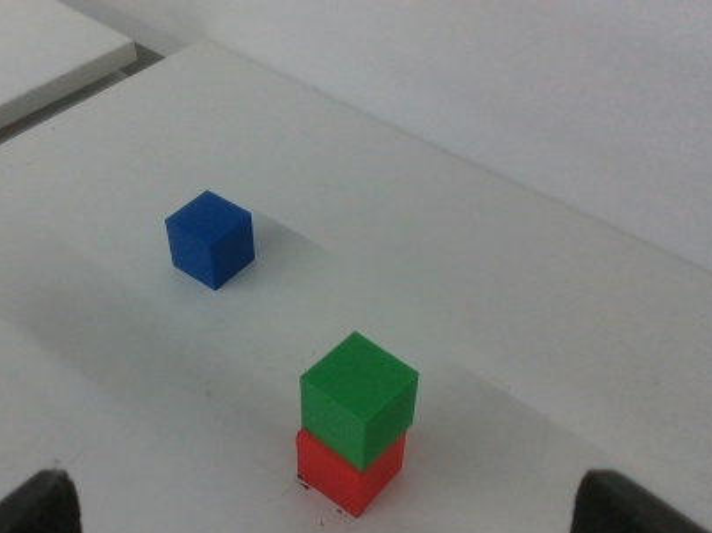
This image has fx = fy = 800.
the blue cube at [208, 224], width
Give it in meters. 0.075 meters
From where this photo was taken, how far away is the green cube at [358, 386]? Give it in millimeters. 455 millimeters
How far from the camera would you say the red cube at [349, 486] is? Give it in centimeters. 49.8 centimeters
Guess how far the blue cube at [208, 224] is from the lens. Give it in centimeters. 63.5 centimeters
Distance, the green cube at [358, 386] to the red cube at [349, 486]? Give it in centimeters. 7.9 centimeters
